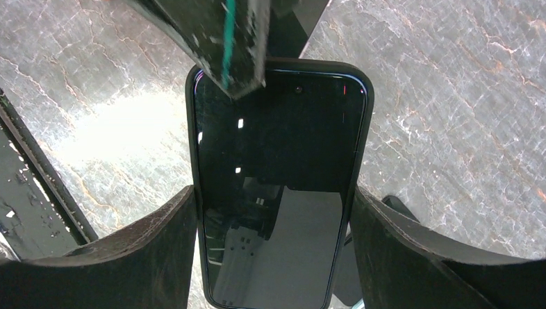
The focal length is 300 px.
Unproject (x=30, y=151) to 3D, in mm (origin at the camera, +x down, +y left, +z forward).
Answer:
(-4, 282, 352)

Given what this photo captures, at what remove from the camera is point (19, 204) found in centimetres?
34.9

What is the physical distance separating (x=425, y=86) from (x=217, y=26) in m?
0.39

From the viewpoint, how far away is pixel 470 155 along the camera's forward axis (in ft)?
1.33

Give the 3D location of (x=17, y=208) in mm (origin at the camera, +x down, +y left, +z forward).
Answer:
(63, 295, 349)

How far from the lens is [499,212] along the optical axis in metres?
0.41

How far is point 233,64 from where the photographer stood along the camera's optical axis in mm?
89

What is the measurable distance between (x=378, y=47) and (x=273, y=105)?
327mm

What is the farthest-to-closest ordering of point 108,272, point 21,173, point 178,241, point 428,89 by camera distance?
point 428,89 > point 21,173 > point 178,241 > point 108,272

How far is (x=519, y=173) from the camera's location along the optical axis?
41.2 centimetres

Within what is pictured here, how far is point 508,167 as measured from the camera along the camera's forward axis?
41.1 centimetres

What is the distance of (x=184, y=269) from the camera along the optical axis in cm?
11.5

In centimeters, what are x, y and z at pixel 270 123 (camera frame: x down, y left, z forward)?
(-1.2, 0.1, 12.3)

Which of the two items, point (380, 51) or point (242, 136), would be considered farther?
point (380, 51)

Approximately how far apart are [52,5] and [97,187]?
0.713 ft

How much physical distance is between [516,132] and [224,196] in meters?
0.46

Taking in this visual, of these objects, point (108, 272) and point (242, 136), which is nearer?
point (108, 272)

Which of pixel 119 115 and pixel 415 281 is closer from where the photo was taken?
pixel 415 281

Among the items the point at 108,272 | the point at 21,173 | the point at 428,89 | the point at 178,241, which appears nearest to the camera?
the point at 108,272

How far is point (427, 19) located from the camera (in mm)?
395

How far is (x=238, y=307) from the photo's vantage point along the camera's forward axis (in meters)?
0.18

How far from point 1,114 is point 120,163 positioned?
14.1 cm

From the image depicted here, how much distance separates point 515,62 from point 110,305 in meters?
0.53
